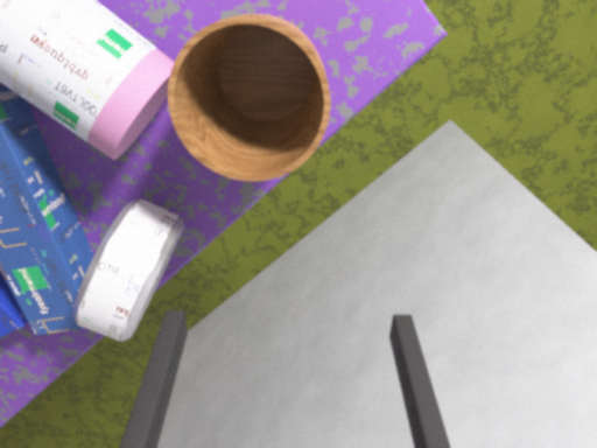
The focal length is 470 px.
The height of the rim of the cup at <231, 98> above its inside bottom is 3.3 inches.
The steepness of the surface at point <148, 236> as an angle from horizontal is 66 degrees.
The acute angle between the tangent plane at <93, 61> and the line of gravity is 59 degrees.
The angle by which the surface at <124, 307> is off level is 8 degrees.
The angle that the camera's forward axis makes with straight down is 26 degrees.
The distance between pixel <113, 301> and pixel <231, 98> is 5.3 inches.
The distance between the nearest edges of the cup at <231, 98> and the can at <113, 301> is 2.5 inches.
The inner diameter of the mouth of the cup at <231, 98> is 2.5 inches.
